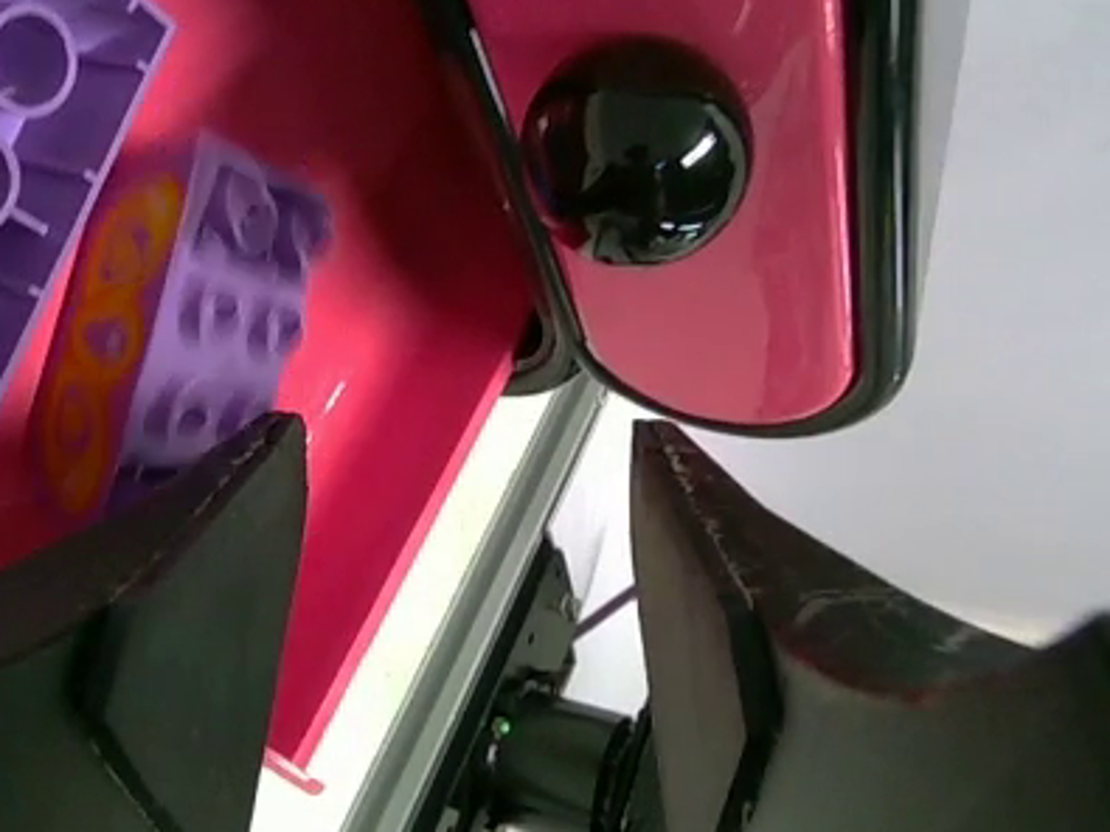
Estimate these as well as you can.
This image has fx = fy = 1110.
To pick up the black knob located at (633, 144), how wide is it across? Roughly is fine. Answer: The black knob located at (633, 144) is approximately 30 millimetres in width.
Find the depth of the black knob located at (633, 144). Roughly is fine. Answer: Seen from the camera, the black knob located at (633, 144) lies at a depth of 140 millimetres.
